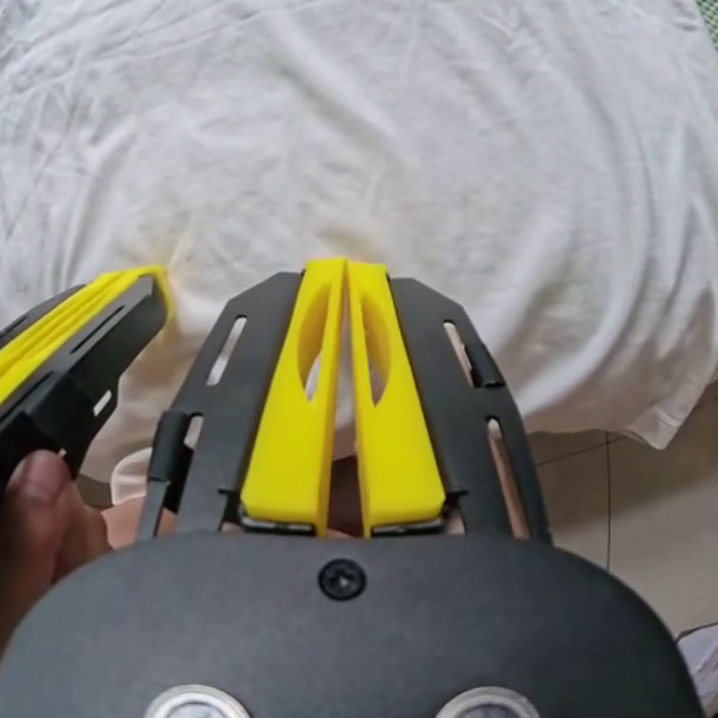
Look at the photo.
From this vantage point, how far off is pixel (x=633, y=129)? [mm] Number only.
161
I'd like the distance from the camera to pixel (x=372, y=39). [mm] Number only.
172
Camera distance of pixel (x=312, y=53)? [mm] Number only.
177
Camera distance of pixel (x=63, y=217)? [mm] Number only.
213
